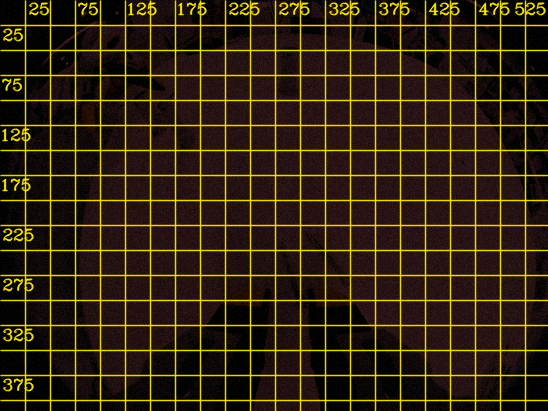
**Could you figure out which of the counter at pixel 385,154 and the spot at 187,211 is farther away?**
counter at pixel 385,154

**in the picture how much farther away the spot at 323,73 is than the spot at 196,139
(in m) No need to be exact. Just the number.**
0.05

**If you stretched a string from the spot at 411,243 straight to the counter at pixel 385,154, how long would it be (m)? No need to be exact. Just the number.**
0.10

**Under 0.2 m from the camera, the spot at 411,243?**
yes

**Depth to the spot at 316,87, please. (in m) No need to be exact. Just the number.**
0.21

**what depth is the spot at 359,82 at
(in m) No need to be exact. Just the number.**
0.22

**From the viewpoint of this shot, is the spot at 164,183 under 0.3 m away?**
yes

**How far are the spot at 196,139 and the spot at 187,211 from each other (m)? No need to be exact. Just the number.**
0.08

